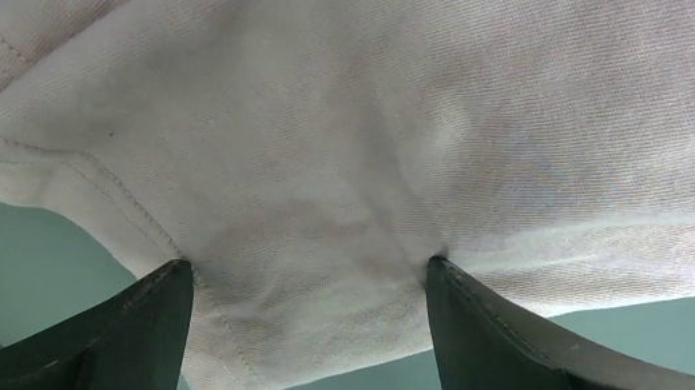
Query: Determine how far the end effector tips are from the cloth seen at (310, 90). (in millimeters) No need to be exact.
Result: 56 mm
